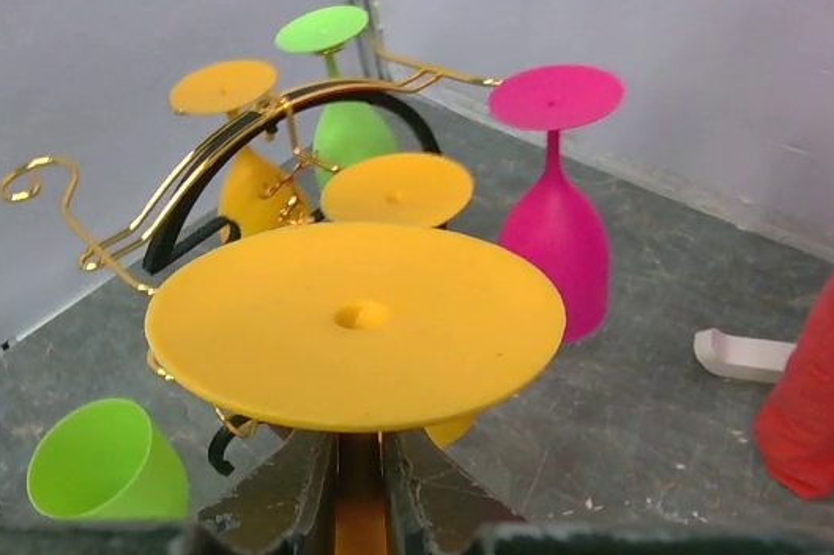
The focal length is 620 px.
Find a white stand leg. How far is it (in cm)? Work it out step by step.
Location: (741, 358)
Opposite edges: (738, 379), (745, 338)
Span in the image = √((745 - 738)² + (379 - 338)²) = 42 px
Real span ≈ 3.4 cm
Depth = focal length · real span / span in the image = 620 · 3.4 / 42 = 50.2 cm
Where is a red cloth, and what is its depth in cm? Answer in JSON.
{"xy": [815, 418], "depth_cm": 37.1}
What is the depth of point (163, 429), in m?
0.59
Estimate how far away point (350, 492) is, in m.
0.12
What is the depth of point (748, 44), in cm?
50.1
